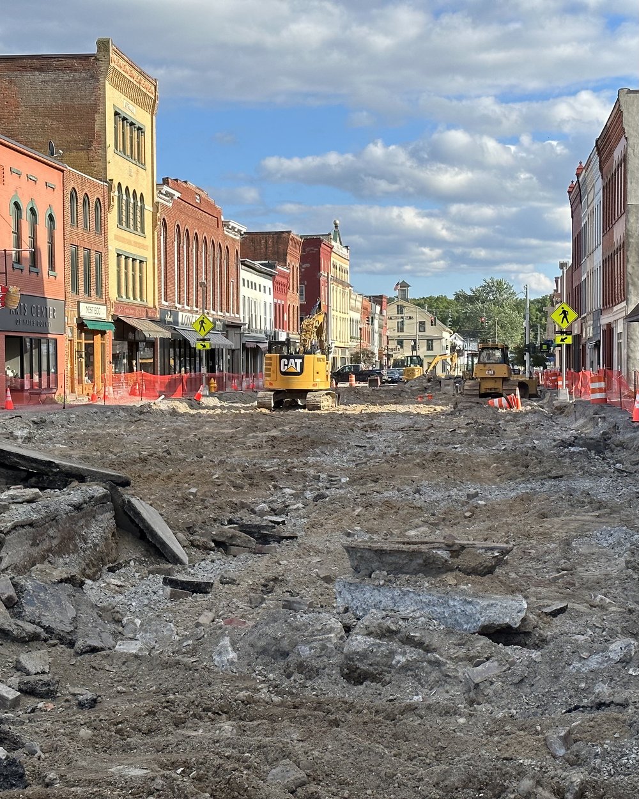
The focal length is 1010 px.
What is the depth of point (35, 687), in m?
6.56
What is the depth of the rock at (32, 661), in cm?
698.0
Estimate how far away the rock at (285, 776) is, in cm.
512.5
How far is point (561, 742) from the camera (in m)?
5.46
